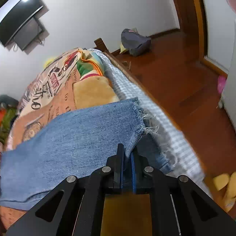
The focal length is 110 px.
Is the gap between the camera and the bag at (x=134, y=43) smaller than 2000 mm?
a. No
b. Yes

b

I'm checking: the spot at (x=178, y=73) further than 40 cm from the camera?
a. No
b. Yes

b

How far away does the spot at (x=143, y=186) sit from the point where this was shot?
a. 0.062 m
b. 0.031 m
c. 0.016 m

a

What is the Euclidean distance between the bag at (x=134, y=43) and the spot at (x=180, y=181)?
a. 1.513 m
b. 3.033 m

a

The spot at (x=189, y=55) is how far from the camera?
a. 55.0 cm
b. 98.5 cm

b

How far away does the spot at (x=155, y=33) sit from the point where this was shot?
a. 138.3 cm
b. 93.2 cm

a

